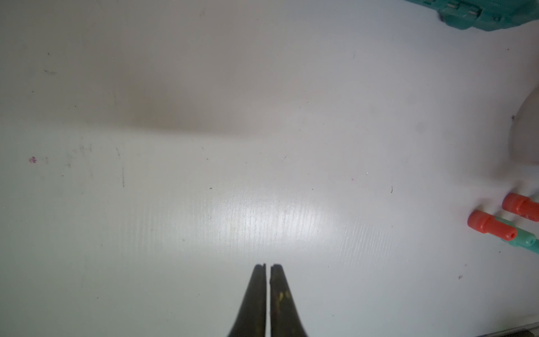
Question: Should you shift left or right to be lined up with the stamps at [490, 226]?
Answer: That's right.

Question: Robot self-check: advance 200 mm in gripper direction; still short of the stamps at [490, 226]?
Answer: Nope.

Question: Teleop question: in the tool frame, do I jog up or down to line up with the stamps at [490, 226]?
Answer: The gripper should go down.

